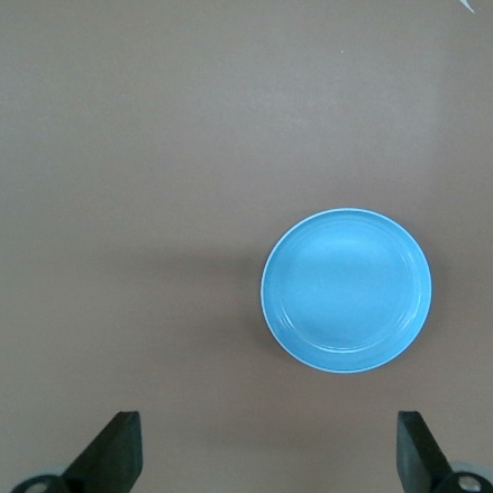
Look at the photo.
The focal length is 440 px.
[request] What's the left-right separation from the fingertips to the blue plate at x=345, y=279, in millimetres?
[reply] 66 mm right
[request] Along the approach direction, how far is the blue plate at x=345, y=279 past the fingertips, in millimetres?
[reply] ~359 mm
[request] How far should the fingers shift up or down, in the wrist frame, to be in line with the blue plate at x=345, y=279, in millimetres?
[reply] 4 mm up
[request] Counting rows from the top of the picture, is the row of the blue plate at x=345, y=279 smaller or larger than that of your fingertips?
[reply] smaller
